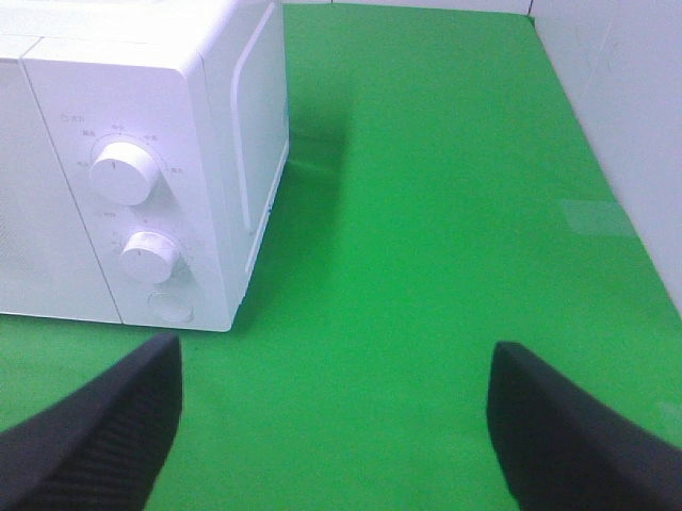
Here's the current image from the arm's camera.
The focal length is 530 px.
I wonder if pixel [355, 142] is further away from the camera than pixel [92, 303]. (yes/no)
yes
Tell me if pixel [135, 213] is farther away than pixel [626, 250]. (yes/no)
no
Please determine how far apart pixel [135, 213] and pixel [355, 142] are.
roughly 14.9 inches
